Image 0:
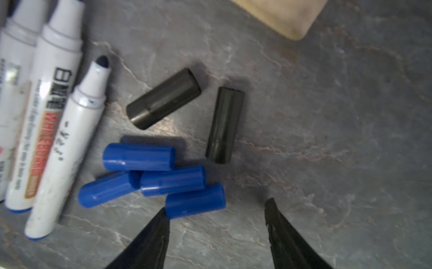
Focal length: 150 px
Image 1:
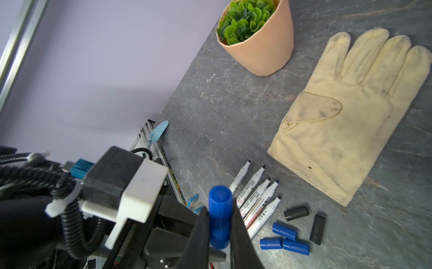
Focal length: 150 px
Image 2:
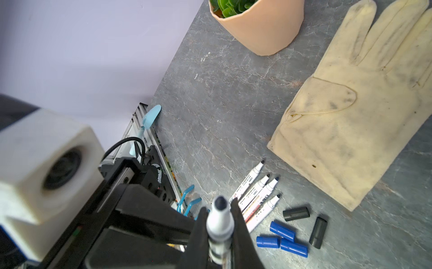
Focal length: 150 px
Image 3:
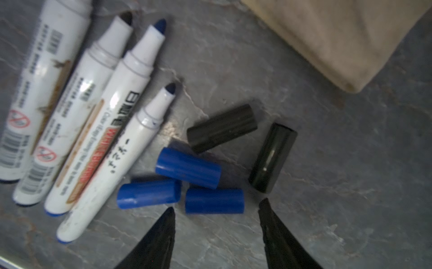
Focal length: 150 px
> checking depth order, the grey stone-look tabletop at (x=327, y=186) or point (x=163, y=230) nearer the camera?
Looks like point (x=163, y=230).
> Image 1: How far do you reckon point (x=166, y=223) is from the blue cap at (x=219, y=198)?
roughly 12 cm
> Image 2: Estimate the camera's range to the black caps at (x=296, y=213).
22 cm, roughly.
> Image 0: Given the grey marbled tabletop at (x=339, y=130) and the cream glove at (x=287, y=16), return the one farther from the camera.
The grey marbled tabletop is further away.
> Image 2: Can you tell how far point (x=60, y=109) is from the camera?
Roughly 50 cm.
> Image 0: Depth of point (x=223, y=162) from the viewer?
Its depth is about 8 cm.
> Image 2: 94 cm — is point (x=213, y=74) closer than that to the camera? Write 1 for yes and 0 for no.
1
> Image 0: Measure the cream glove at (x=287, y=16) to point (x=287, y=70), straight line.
approx 2 cm
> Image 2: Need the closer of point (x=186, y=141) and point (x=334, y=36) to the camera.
That's point (x=334, y=36).
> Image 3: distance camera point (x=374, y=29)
6 cm from the camera.
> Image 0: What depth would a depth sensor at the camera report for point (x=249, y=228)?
It's roughly 11 cm from the lens.
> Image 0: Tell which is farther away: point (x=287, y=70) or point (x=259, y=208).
Point (x=259, y=208) is deeper.
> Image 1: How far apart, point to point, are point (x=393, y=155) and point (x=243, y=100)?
Looks like 26 cm.
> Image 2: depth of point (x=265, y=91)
Close to 29 cm.
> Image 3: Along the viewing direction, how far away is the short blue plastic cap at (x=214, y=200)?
Estimated at 9 cm.
